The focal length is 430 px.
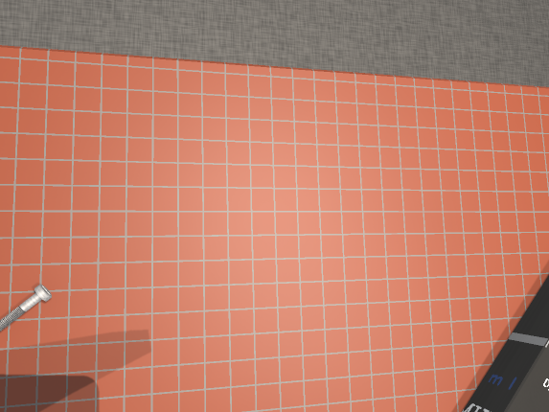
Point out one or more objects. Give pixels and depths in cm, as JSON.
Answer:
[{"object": "bolt", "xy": [24, 307], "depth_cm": 18.4}]

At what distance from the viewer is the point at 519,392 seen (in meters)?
0.21

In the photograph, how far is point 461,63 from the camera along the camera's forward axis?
48.51 inches

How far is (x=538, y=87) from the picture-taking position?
270 mm

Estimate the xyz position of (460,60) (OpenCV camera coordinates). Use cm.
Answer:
(52.2, -40.7, 123.3)

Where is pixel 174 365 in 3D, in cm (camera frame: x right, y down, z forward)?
(-4.6, 7.4, 19.9)

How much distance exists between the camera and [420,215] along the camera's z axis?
0.24 meters

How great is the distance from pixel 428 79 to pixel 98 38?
3.159 feet

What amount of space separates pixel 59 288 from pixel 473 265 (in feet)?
0.70

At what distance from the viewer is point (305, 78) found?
0.24m

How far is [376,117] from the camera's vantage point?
24.2cm

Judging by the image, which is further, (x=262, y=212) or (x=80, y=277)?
(x=262, y=212)

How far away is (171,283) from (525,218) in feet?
0.67

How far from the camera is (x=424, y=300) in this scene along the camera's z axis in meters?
0.23

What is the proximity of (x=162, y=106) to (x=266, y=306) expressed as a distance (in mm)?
111

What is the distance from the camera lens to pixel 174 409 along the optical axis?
19.6 centimetres
